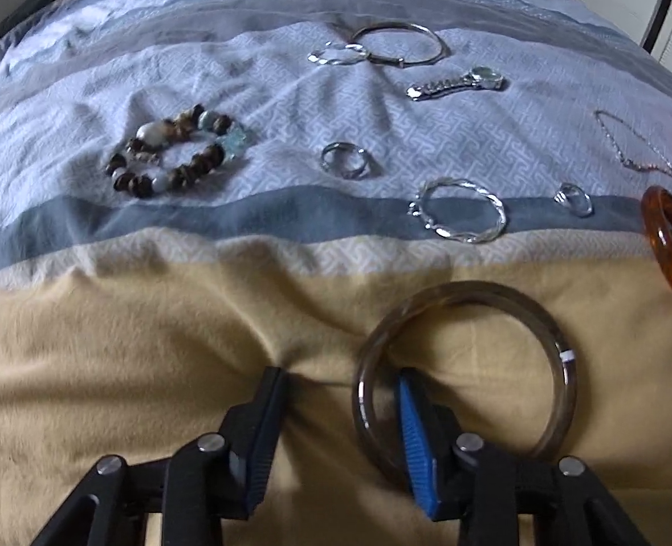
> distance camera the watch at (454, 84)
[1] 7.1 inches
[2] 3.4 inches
1
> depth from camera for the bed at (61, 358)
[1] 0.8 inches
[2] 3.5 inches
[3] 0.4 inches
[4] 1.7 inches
2
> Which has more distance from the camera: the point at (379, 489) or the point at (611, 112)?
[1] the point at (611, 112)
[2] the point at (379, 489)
1
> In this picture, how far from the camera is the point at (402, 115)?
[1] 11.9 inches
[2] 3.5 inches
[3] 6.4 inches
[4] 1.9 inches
3
